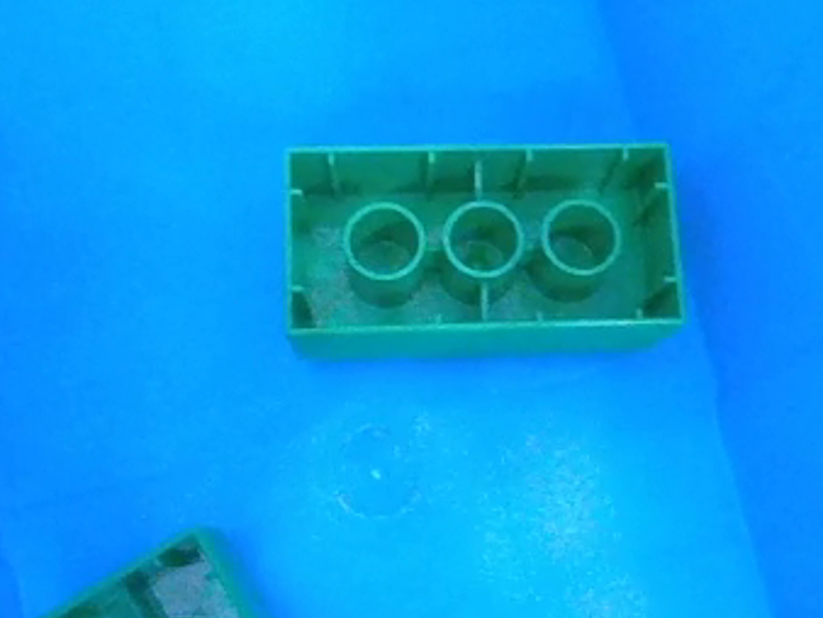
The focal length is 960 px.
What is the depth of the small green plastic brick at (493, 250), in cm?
16.0
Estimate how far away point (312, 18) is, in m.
0.182
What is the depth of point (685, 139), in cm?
16.5
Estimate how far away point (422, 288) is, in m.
0.168
